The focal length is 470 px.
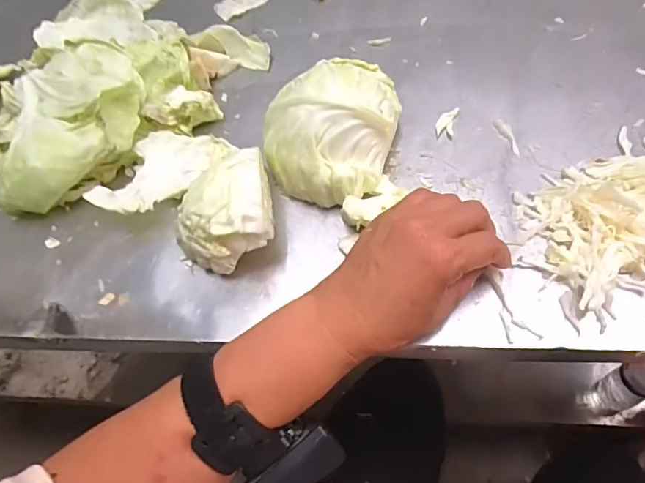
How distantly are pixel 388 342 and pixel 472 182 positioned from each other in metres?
0.17

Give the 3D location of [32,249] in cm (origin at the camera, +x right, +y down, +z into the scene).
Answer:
(-22.9, 0.7, 39.7)

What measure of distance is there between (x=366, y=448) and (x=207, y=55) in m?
0.51

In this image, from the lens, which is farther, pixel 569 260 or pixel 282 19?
pixel 282 19

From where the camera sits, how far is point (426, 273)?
26.6cm

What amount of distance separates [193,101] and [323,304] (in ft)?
0.86

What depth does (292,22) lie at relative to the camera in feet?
1.81

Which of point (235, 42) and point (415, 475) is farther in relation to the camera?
point (415, 475)

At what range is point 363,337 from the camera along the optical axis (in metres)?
0.28

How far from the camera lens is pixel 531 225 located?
0.35 meters

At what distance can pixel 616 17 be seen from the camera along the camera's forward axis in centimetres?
47.1

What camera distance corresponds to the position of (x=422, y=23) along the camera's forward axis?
51.4 cm

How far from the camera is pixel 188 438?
26.7cm

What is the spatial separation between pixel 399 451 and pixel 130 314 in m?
0.41

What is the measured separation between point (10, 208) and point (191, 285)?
18.1cm

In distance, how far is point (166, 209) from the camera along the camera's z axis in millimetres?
400

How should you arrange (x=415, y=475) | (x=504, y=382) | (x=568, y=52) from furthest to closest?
(x=504, y=382), (x=415, y=475), (x=568, y=52)

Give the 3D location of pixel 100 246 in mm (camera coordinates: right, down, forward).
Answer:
(-177, 4, 396)

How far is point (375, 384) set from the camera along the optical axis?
64.5cm

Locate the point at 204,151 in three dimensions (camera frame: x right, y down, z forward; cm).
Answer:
(-10.3, -8.0, 42.7)

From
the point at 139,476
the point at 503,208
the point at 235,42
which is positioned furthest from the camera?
the point at 235,42

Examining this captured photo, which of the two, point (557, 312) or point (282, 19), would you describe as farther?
point (282, 19)

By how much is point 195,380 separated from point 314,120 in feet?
0.65
